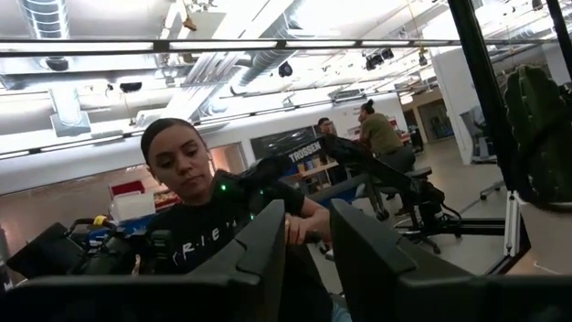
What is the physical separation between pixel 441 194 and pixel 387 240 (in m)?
0.93

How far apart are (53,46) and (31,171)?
251.3 centimetres

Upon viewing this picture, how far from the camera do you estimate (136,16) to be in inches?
111.14

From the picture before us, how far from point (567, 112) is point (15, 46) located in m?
3.36

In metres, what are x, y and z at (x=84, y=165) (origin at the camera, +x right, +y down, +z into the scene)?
(-3.011, 0.061, 4.380)

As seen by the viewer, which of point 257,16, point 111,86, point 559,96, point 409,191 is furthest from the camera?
point 111,86

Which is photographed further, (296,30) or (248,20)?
(296,30)

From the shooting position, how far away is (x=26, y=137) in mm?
3936

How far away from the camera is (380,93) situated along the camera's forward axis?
515.1 cm

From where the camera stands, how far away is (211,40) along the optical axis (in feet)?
10.50

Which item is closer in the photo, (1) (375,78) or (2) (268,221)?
(2) (268,221)

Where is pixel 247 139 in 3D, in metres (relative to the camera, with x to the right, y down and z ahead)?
(-0.694, -0.385, 5.314)

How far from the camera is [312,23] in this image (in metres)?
3.55

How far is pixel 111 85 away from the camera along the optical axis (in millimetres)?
3588

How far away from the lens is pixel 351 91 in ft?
17.16

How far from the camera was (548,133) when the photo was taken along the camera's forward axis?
46.5 cm

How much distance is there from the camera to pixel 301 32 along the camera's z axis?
3677mm

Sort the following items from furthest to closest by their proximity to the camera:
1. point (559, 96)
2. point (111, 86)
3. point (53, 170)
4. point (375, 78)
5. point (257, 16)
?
point (375, 78) → point (53, 170) → point (111, 86) → point (257, 16) → point (559, 96)

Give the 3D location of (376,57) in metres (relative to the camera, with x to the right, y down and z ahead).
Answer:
(1.546, -1.763, 5.036)

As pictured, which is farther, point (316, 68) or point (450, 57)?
point (316, 68)

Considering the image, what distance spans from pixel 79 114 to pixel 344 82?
3.97 meters

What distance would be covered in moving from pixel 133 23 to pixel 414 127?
4.26 metres

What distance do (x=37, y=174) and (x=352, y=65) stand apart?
507.9 cm
